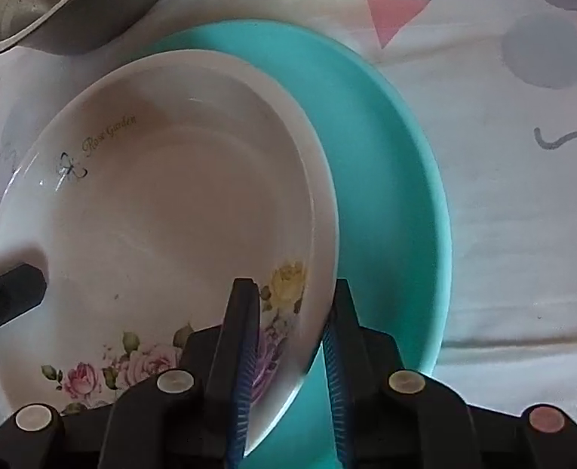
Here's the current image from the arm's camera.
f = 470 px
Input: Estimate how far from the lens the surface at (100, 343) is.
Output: The surface at (100, 343) appears at a camera distance of 15.9 cm.
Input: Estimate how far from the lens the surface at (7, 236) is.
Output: The surface at (7, 236) appears at a camera distance of 17.1 cm.
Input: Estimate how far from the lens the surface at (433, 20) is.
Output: The surface at (433, 20) appears at a camera distance of 14.9 cm.
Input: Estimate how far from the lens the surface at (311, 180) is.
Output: The surface at (311, 180) appears at a camera distance of 11.5 cm.
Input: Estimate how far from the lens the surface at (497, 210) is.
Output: The surface at (497, 210) appears at a camera distance of 12.2 cm.
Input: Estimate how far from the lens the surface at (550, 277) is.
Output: The surface at (550, 277) appears at a camera distance of 11.0 cm.
